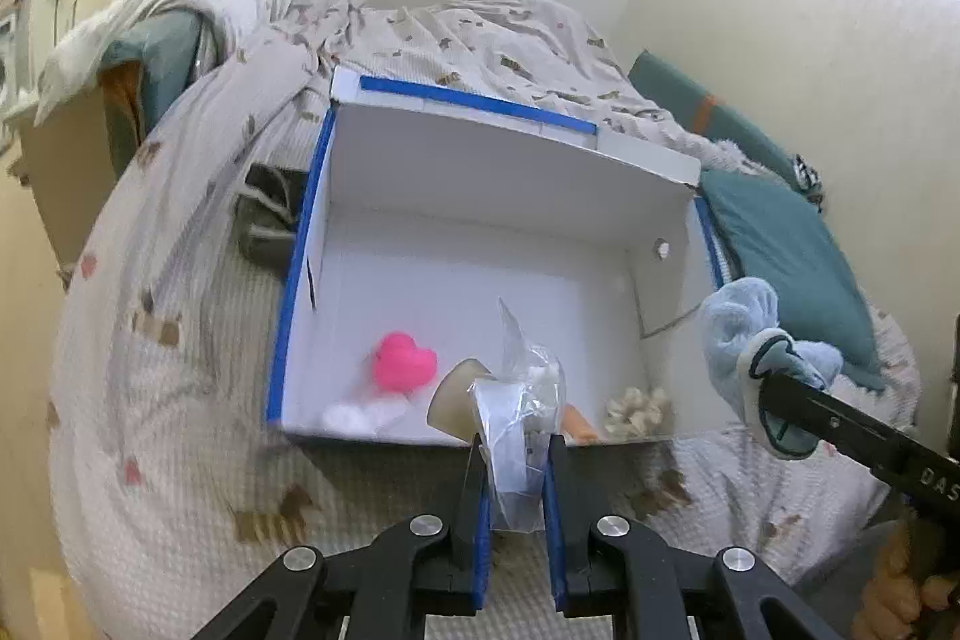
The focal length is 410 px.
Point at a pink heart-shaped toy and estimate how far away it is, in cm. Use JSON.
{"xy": [404, 366], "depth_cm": 29.1}
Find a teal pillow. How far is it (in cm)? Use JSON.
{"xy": [777, 238], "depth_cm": 69.3}
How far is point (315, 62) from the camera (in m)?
0.634
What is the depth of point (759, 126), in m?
1.076
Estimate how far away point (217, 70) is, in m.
0.387
